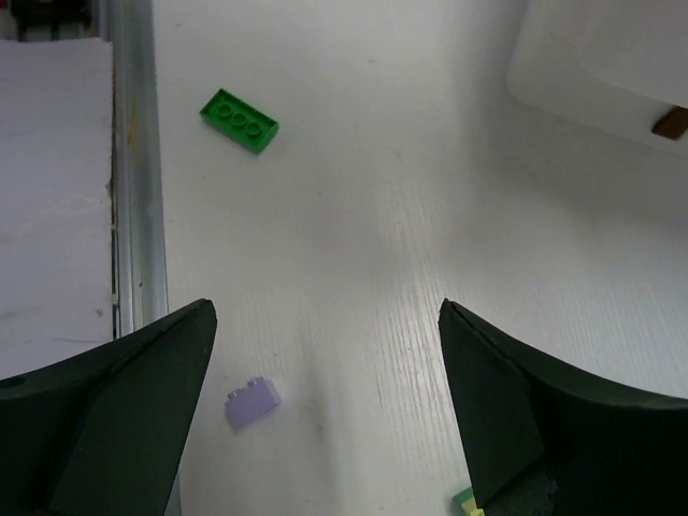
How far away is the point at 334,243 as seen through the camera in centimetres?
35.3

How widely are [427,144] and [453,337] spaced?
27.9 centimetres

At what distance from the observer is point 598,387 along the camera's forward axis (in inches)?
3.01

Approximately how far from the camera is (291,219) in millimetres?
357

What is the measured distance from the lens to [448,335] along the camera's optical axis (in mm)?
139

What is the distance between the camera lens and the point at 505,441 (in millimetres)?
91

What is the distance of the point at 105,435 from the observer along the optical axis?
3.24 inches

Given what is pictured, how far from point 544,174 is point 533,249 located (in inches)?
2.84

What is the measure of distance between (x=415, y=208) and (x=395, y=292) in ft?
0.25

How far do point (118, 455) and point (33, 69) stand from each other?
44.1 cm

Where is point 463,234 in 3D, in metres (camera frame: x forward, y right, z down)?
(0.357, 0.101, -0.025)

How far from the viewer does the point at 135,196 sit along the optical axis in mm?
369

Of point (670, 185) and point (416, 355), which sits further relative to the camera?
point (670, 185)

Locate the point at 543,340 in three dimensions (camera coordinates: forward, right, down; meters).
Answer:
(0.336, 0.160, 0.061)

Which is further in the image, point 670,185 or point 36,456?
point 670,185

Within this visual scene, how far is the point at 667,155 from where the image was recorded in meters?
0.38

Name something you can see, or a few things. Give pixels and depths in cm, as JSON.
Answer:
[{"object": "metal rail", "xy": [141, 194], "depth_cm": 36.9}, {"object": "purple lego", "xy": [253, 403], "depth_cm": 29.1}, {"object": "brown knob", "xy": [672, 123], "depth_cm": 34.3}]

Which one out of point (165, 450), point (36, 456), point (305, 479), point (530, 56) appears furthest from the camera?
point (530, 56)
